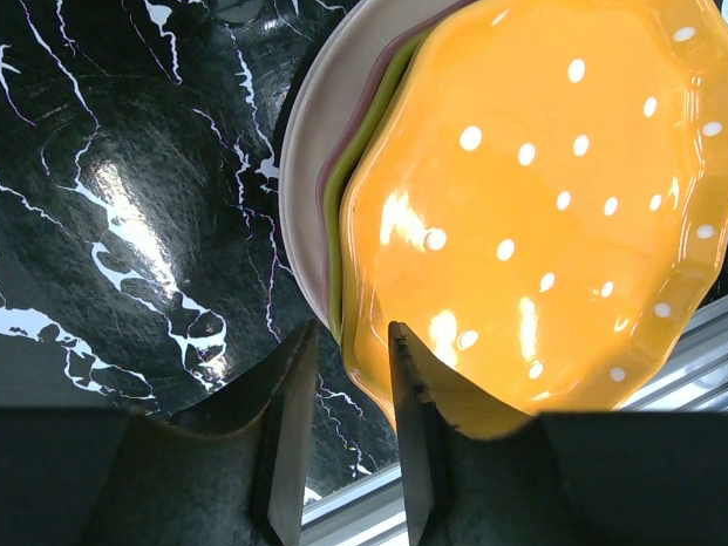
**how far away is the spot at pixel [70, 263] from the camera in this shot
(A) 19.3 cm
(B) 12.4 cm**
(A) 19.3 cm

**The spot at pixel [545, 381] or the spot at pixel [679, 59], which one's closer?
(A) the spot at pixel [679, 59]
(B) the spot at pixel [545, 381]**
(A) the spot at pixel [679, 59]

**what depth is the spot at pixel [655, 53] at
(A) 9.5 cm
(B) 17.2 cm**
(B) 17.2 cm

**How far away from the viewer does the spot at pixel [653, 36] sit?
(A) 59.0 cm
(B) 31.5 cm
(C) 16.8 cm**
(C) 16.8 cm

**What depth does the camera see the spot at pixel [294, 69] at?
(A) 11.1 cm
(B) 19.1 cm**
(B) 19.1 cm

**Please compute the straight-line distance between the spot at pixel [536, 172] and the spot at pixel [679, 59].
(A) 5.1 cm
(B) 7.4 cm**
(B) 7.4 cm

**what is distance of the spot at pixel [536, 172] to the camera
(A) 16.8 cm
(B) 29.3 cm
(C) 51.1 cm**
(A) 16.8 cm

